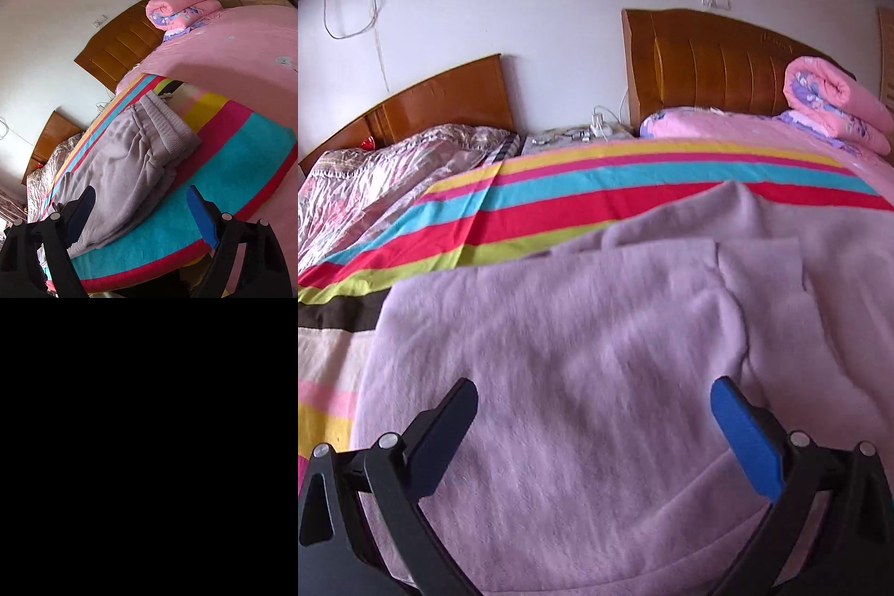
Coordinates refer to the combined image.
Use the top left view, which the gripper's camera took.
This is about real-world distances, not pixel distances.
Q1. Calculate the distance from the point at (33,190) to the point at (33,153). A rough figure will do.
A1. 0.5 m.

Q2. depth check: the point at (101,202) vs the point at (150,43), which is farther
A2. The point at (150,43).

Q3. Estimate, in the real 3D scene, the distance from the point at (37,118) to the point at (128,216). A rough figure will do.
A3. 1.9 m.

Q4. Measure the straight-line distance from the point at (204,224) to the point at (101,202). A rough figure will do.
A4. 0.2 m.

Q5. Need to know if the point at (128,216) is further from the camera than the point at (37,118).
A5. No.

Q6. Who's closer to the camera, the point at (204,224) or the point at (33,190)?
A6. The point at (204,224).

Q7. Say the depth of the point at (33,153). A rough figure will do.
A7. 1.5 m.

